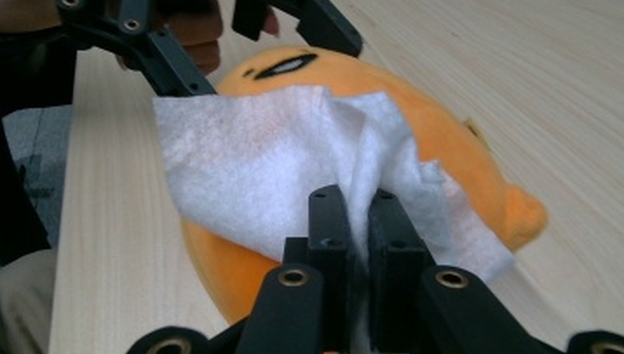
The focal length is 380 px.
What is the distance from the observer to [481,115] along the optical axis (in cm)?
27.2

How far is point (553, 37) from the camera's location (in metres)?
0.34

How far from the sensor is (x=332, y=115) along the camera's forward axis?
4.48 inches

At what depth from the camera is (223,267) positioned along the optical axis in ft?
0.36

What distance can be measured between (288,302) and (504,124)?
0.25 meters

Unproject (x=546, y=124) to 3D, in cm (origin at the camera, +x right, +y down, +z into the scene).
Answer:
(16.2, -3.6, 26.1)

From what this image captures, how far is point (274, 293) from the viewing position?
0.207 ft

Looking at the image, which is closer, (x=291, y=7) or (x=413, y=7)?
(x=291, y=7)

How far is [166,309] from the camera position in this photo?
18.4 cm

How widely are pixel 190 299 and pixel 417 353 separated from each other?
14.4 centimetres

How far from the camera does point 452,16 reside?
15.13 inches

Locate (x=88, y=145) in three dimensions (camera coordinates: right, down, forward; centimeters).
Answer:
(-16.5, -2.3, 27.9)

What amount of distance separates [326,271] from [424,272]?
0.02m

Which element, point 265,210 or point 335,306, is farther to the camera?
point 265,210

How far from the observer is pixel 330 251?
0.07m

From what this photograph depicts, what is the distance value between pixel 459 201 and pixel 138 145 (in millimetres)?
239

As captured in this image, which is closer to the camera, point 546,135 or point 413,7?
point 546,135
